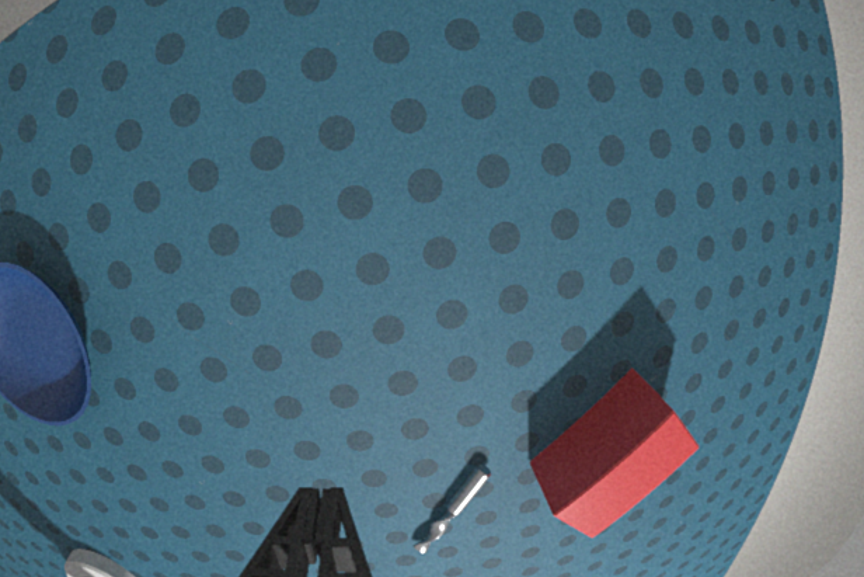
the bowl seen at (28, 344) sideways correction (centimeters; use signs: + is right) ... -22
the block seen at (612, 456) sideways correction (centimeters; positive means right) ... 15
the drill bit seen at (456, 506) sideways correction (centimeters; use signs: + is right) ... 6
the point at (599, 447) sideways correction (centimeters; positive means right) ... 14
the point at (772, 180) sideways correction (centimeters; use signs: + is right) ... 28
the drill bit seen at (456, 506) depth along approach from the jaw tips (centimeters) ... 13
